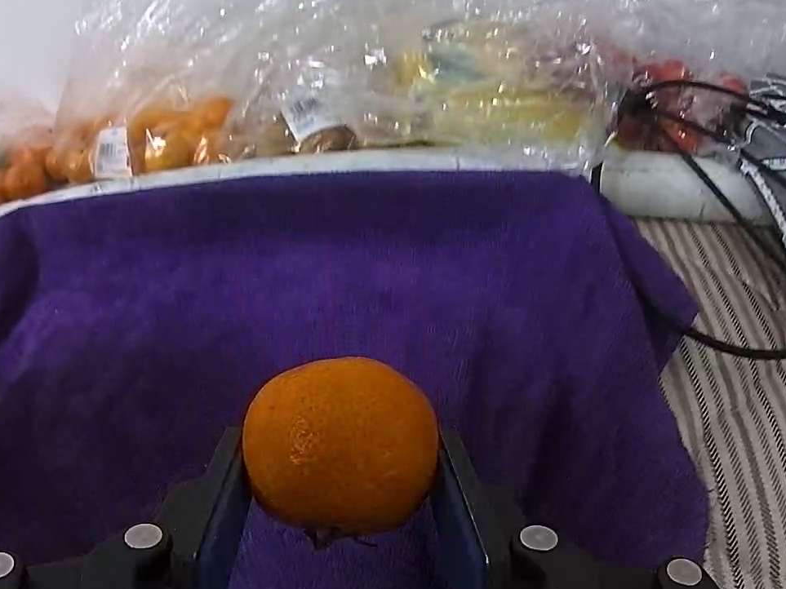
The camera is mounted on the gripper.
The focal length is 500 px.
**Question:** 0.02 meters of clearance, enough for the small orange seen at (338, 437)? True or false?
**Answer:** false

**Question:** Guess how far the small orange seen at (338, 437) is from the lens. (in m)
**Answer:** 0.093 meters

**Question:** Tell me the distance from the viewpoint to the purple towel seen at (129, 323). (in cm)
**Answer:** 22.6 centimeters

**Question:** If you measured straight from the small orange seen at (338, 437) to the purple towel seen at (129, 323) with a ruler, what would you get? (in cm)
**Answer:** 16.7 centimeters

